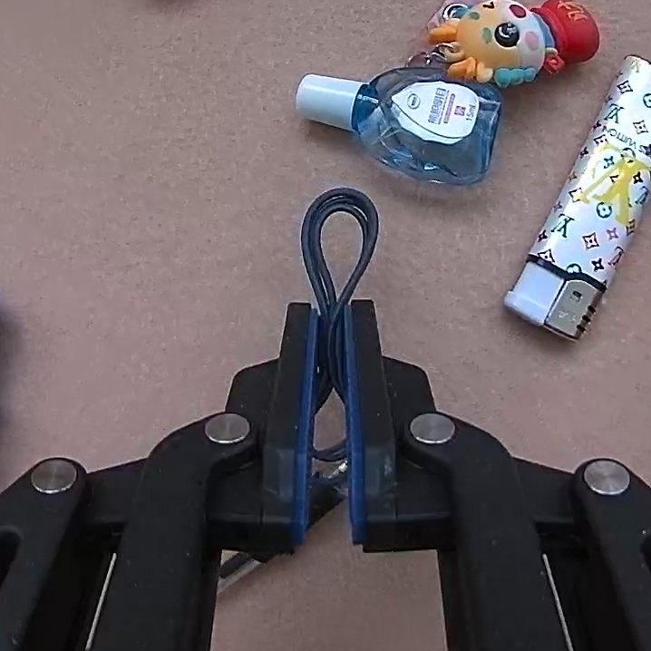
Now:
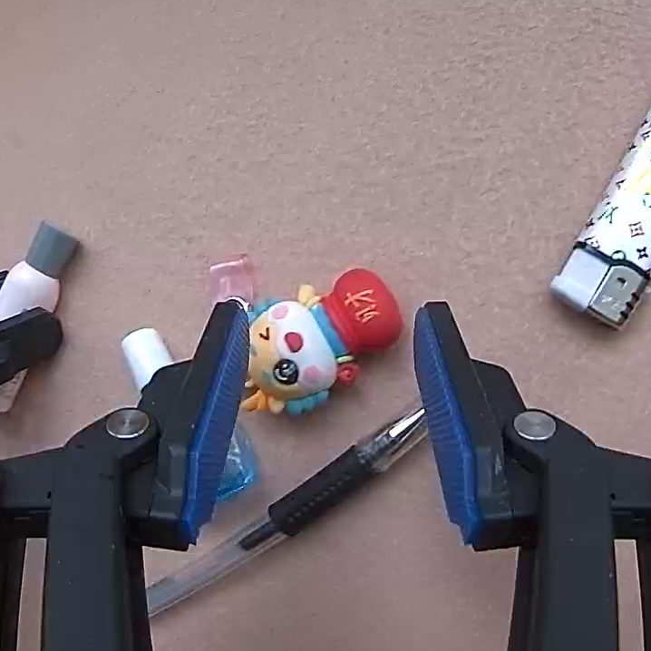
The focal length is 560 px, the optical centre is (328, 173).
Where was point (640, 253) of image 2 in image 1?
[595, 265]
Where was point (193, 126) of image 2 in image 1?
[119, 142]
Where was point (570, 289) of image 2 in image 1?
[525, 305]
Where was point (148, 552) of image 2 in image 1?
hidden
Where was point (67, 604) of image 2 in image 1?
on the gripper
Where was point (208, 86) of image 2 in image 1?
[131, 97]
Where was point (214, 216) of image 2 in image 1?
[149, 240]
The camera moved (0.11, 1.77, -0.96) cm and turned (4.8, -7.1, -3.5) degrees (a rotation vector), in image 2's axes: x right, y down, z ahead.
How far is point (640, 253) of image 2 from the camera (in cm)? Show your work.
Match in image 1: (595, 265)
Lens distortion: too large to triangulate
Depth by eye: about 12.7 cm
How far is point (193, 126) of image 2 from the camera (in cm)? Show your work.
Match in image 1: (119, 142)
Lens distortion: too large to triangulate
Depth by eye: about 19.1 cm
